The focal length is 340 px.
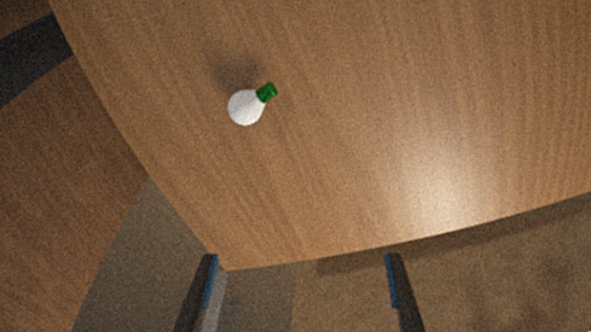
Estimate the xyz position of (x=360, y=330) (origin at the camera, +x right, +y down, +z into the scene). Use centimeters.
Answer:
(12.0, 31.9, 60.2)

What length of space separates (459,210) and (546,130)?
5.43 inches

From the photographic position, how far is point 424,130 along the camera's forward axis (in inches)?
12.07

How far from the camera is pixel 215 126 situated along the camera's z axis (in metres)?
0.326

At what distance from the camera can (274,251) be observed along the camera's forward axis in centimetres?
43.9

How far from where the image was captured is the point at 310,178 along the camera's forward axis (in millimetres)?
355

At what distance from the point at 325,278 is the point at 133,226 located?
4.851ft

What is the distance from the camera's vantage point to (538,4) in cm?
21.4

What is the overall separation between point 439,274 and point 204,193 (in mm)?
498

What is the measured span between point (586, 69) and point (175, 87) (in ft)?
1.316

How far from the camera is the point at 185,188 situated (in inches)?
15.10

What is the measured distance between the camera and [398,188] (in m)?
0.354

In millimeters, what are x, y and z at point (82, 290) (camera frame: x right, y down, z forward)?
(-428, 245, 564)

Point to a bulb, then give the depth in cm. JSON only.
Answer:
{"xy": [250, 103], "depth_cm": 27.9}

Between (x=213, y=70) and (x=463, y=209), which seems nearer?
(x=213, y=70)

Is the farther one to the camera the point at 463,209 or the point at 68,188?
the point at 68,188

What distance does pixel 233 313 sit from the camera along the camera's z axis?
6.797 feet
